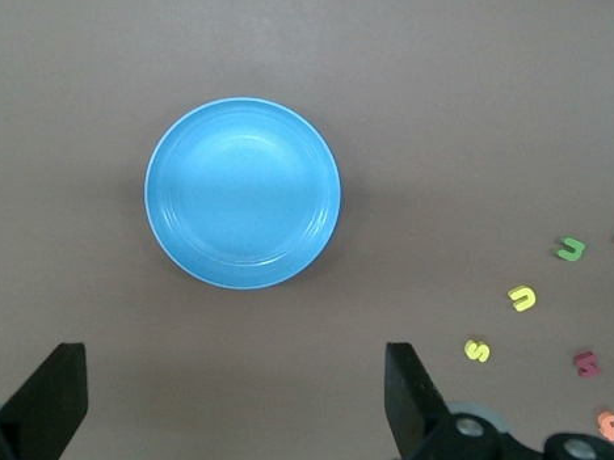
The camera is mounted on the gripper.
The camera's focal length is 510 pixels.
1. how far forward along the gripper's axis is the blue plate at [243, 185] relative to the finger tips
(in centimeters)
36.8 centimeters
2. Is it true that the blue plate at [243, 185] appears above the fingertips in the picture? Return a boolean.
True
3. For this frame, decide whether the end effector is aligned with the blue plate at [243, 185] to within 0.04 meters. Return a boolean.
True
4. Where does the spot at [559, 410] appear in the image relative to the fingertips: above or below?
Below
